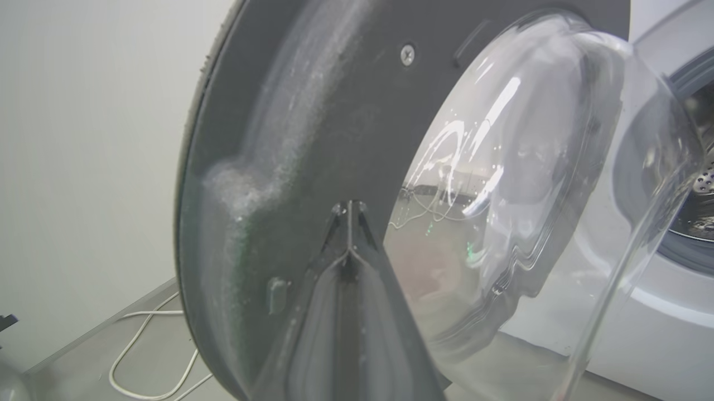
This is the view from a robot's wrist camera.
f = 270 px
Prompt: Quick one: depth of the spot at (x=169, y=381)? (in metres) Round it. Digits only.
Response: 0.58

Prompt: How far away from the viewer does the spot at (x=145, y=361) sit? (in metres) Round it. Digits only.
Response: 0.63

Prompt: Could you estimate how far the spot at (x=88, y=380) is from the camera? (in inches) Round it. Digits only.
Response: 23

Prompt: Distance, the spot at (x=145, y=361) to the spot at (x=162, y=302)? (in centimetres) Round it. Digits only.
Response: 19

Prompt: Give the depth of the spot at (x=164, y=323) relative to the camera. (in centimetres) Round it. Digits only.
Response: 72

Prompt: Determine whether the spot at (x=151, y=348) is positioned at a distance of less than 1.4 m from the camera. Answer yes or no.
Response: yes

